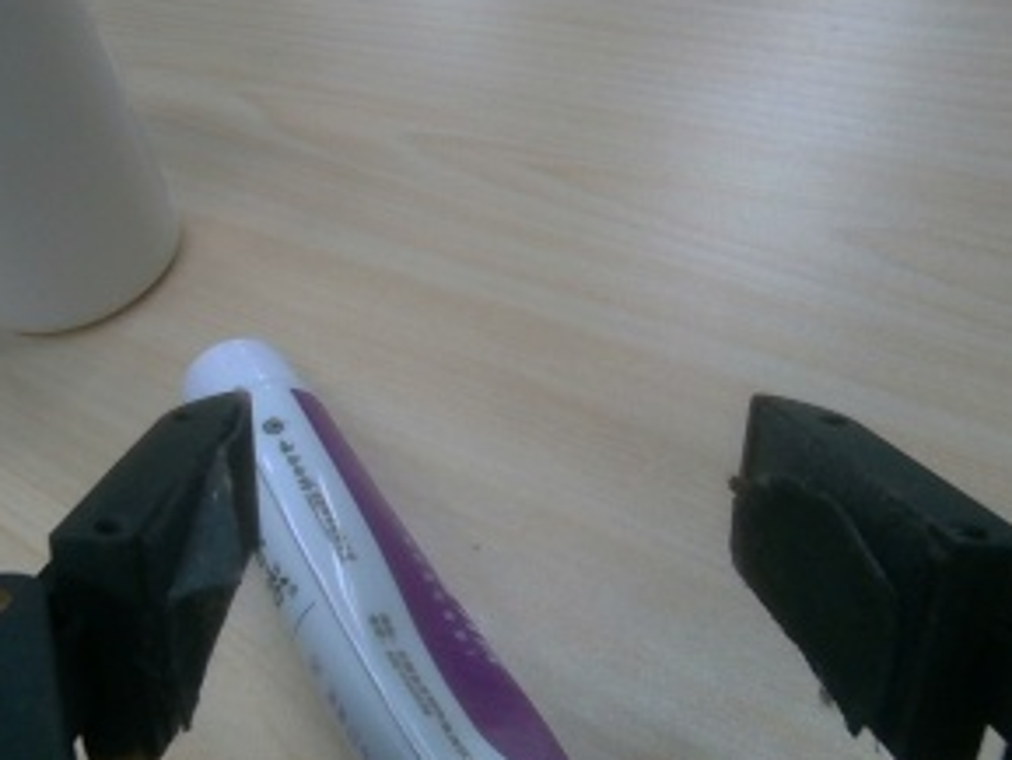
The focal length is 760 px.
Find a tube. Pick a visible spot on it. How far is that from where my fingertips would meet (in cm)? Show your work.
Where the fingertips would meet: at (485, 446), depth ≈ 11.2 cm
Tube: at (386, 583), depth ≈ 13.5 cm
Ahead = object depth − fingertip depth = 13.5 − 11.2 = 2.3 cm
Right of the fingertips ≈ -1.6 cm
Down from the fingertips ≈ 2.6 cm
Distance = √(ahead² + right² + down²) = √(2.3² + (-1.6)² + 2.6²) = 3.8 cm
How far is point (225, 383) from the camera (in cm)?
16.9
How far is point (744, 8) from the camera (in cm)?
30.1
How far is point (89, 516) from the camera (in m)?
0.071
